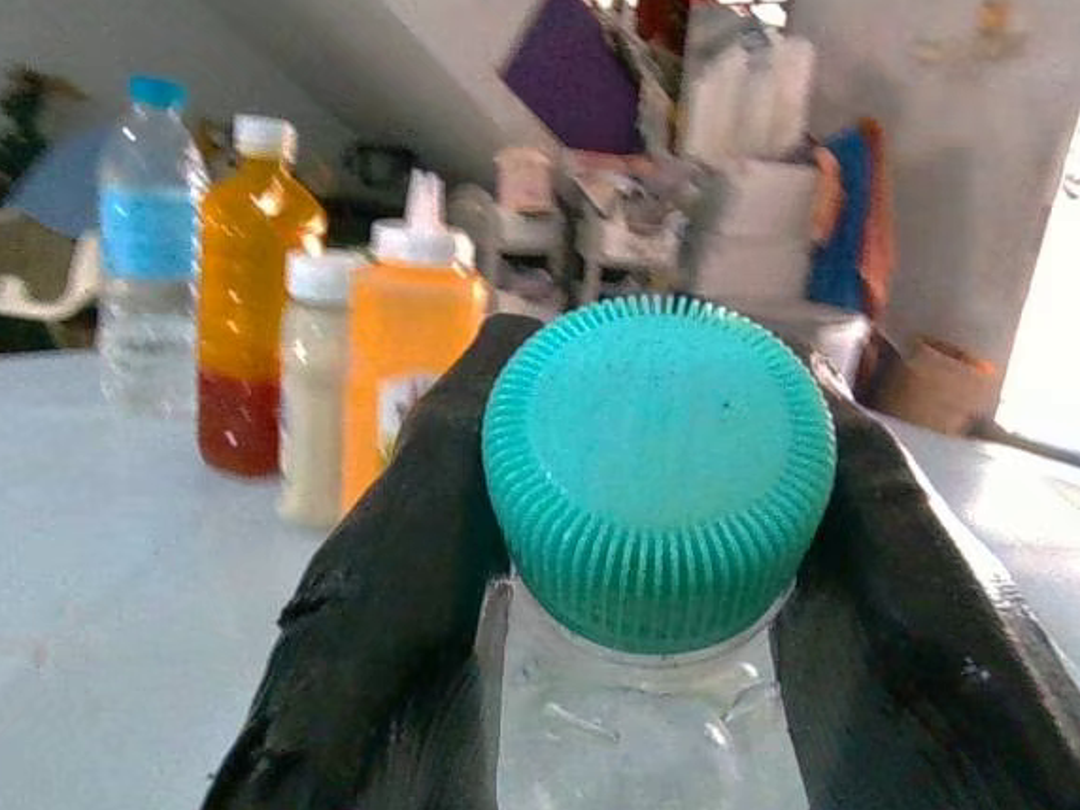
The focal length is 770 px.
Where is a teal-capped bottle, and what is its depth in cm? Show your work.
Location: (663, 454)
Endpoints: (512, 554), (803, 554)
Size in pixels = 803 - 512 = 291 px
Real size ≈ 2.5 cm
Distance from the camera = focal length · real size / size in pixels = 770 · 2.5 / 291 = 6.6 cm
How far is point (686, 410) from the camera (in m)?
0.068
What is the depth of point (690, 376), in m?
0.070
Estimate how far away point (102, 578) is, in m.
0.319
